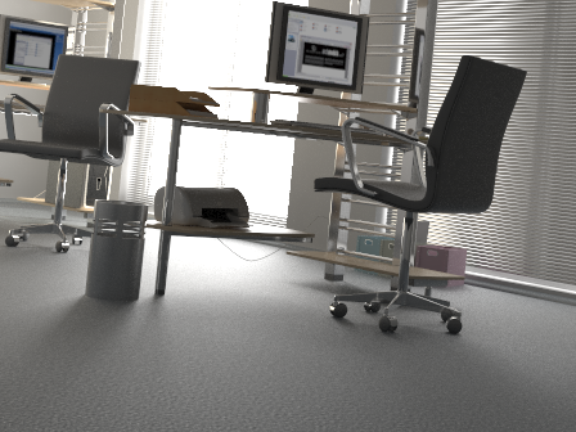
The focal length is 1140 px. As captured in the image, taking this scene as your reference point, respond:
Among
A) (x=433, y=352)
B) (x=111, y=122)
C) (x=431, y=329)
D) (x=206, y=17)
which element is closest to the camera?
(x=433, y=352)

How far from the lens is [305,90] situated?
539cm

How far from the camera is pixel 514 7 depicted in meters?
6.10

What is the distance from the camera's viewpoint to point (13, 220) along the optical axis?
7551mm

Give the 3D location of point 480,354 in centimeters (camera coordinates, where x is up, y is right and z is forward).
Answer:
(-47, 66, 396)

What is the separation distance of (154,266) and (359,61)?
4.66 ft

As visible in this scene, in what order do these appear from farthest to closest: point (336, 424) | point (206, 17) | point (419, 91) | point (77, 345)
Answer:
point (206, 17)
point (419, 91)
point (77, 345)
point (336, 424)

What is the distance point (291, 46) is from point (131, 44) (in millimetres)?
3872

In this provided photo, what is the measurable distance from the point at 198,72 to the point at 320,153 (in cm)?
155

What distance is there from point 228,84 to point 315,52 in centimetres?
279

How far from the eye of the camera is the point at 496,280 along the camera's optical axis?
6065 mm

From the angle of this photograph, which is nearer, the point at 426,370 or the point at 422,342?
the point at 426,370

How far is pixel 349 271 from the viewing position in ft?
20.6

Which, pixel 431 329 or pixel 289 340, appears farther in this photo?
pixel 431 329

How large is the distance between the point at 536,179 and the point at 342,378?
2955mm

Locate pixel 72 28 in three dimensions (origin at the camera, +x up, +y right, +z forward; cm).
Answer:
(124, -142, 754)

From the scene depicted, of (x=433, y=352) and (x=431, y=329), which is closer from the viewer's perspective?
(x=433, y=352)

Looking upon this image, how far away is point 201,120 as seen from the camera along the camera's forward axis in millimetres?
4510

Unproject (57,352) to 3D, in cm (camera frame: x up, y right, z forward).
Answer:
(-39, -65, 333)

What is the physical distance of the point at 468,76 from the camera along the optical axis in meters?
4.11

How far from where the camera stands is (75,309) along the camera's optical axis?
415 cm

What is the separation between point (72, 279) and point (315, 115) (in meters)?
2.68

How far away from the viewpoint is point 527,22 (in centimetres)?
603
